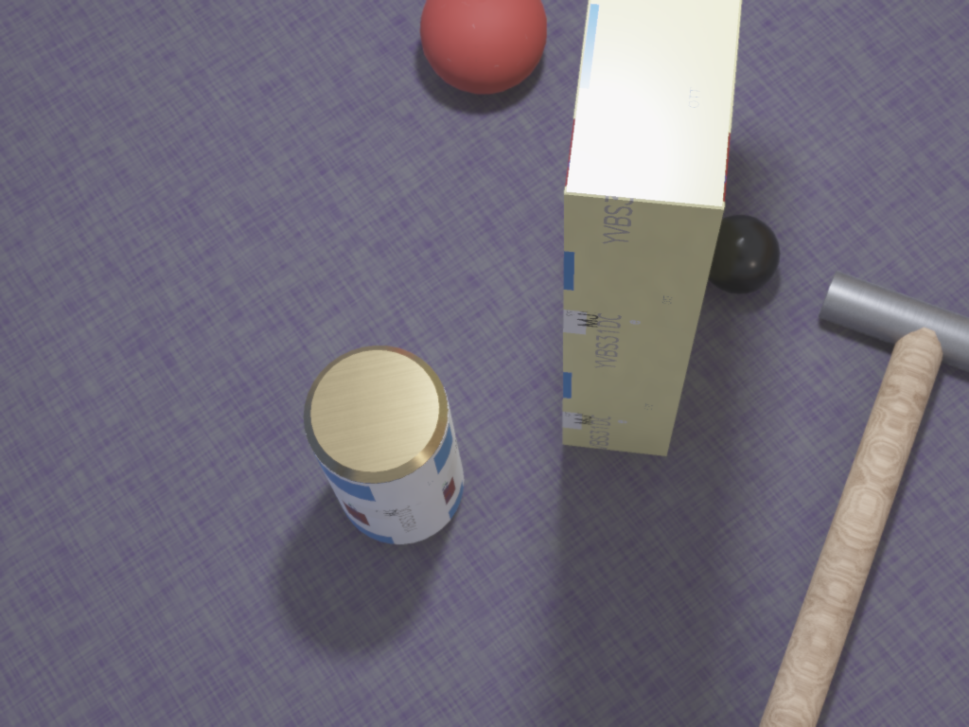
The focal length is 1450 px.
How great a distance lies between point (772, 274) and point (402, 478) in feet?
0.817

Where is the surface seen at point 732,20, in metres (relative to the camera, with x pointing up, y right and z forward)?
(0.124, 0.090, 0.523)

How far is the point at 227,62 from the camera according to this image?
86.4 centimetres

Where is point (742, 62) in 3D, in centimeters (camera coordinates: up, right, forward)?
(17.6, 15.1, 84.7)

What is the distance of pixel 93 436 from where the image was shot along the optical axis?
2.570ft

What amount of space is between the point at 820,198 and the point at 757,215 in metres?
0.037

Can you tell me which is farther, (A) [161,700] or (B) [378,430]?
(A) [161,700]

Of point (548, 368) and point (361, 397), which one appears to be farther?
point (548, 368)

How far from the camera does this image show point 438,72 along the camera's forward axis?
82.0cm

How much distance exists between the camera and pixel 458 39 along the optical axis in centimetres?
79.4

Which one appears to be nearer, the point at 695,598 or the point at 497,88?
the point at 695,598

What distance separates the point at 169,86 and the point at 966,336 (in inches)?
18.73

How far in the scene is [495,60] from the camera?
0.798 metres

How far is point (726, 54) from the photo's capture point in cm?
51.8

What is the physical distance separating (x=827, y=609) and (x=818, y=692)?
40 mm

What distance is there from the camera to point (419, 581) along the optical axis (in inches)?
29.38

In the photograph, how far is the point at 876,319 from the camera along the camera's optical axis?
2.496ft

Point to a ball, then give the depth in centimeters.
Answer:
[744, 255], 75.9 centimeters
